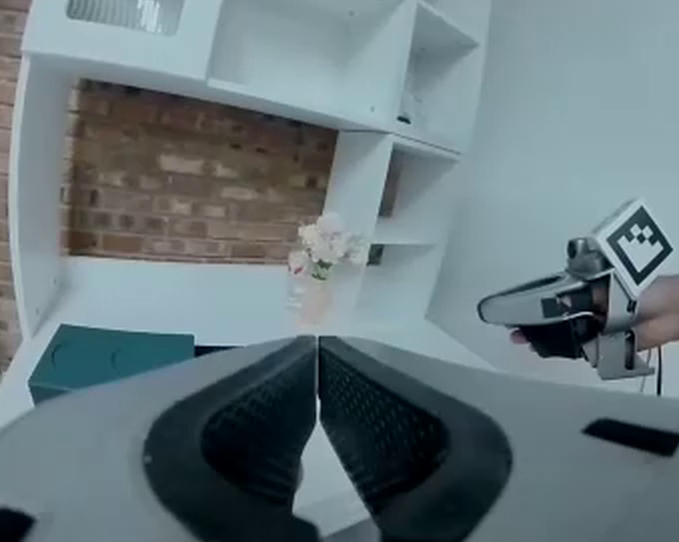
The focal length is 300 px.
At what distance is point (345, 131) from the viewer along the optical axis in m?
0.765

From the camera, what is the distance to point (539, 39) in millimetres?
784

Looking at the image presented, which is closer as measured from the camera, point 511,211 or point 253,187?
point 253,187

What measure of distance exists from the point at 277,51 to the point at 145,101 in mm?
361

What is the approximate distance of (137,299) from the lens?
0.664 m

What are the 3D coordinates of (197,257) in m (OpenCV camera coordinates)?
(-0.407, -0.028, 0.824)

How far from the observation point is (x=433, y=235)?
0.878m

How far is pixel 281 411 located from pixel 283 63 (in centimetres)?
78.6

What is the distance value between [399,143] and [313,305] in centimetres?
44.3

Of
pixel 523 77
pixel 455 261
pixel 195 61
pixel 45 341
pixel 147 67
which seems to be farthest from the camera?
pixel 455 261

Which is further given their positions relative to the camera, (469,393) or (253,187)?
(253,187)

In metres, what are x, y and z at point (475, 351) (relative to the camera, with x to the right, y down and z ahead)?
(0.530, 0.328, 1.180)

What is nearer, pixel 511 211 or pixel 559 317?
pixel 559 317

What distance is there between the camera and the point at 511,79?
910mm

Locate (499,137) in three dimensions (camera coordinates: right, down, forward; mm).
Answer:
(618, -475, 1002)

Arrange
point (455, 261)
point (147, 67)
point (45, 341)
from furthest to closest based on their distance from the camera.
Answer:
point (455, 261) → point (45, 341) → point (147, 67)

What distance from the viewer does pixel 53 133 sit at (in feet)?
1.305

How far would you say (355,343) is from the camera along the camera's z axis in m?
0.111

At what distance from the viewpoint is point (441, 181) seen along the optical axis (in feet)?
2.745

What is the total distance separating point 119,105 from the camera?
1.780ft

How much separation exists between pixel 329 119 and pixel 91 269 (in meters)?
0.687

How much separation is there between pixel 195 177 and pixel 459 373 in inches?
31.75

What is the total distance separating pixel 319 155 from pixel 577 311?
2.601ft
